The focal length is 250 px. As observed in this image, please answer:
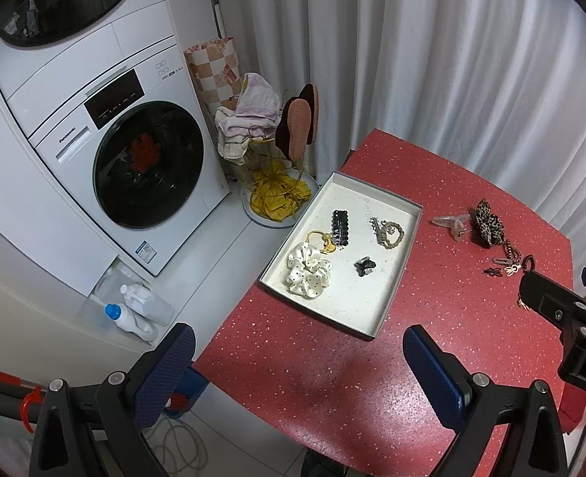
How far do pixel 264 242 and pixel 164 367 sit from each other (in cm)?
108.8

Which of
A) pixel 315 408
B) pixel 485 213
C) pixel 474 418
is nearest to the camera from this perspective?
pixel 474 418

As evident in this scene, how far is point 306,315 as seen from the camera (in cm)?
39.8

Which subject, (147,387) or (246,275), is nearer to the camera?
(147,387)

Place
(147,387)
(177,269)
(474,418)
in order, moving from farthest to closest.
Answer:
(177,269)
(147,387)
(474,418)

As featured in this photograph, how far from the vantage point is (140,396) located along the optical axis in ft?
0.190

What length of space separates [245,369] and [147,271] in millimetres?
894

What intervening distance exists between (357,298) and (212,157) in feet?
3.038

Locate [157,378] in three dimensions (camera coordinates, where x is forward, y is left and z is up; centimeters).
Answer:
(7.1, 5.0, -5.0)

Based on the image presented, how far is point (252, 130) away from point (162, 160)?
1.170ft

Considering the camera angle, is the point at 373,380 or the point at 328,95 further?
the point at 328,95

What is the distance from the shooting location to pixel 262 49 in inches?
31.56

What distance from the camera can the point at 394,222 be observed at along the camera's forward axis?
0.472 m

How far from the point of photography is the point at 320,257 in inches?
16.92

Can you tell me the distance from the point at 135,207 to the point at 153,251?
247mm

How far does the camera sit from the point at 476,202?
50.4 centimetres

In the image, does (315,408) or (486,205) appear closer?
(315,408)

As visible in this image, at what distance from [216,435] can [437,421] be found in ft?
2.717

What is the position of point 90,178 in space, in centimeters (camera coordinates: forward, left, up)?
(58.5, 64.6, 20.2)

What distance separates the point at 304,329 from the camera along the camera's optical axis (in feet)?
1.268

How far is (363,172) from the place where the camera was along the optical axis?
569mm

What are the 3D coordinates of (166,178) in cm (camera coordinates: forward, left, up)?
(87.3, 49.6, 24.0)

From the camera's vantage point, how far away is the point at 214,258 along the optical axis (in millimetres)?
1131
